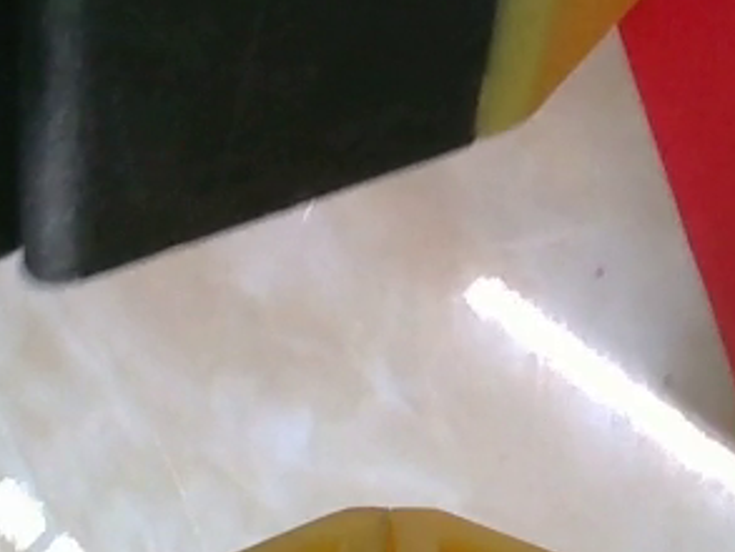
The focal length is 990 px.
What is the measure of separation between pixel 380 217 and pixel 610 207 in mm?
34

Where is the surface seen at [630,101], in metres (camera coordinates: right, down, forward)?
(0.029, -0.019, 0.108)

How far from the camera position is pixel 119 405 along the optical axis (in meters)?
0.18

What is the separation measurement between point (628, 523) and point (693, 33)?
2.25 inches

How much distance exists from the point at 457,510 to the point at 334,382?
0.082ft

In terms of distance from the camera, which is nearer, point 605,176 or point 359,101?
point 359,101

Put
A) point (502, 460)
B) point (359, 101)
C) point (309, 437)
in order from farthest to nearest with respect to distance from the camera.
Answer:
point (309, 437) → point (502, 460) → point (359, 101)

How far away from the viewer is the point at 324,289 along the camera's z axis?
0.14 m

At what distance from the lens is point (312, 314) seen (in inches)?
5.69

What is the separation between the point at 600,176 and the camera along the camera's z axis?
112 millimetres

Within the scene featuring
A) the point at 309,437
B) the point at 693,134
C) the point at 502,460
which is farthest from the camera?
the point at 309,437

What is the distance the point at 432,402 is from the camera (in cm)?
13.4

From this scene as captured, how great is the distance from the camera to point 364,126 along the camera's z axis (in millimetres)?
66

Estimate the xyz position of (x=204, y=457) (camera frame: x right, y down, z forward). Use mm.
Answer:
(-27, 30, 167)

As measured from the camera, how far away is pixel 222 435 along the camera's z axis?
16.3 centimetres

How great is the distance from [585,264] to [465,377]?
24mm

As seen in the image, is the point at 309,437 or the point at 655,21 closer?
the point at 655,21

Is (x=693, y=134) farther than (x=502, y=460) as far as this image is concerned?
No

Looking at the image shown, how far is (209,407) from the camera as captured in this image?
163 millimetres

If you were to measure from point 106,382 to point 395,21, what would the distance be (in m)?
0.13

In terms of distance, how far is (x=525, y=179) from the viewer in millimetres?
118

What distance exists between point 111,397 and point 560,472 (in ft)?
0.29

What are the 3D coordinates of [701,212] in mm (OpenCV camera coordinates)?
(36, -7, 105)
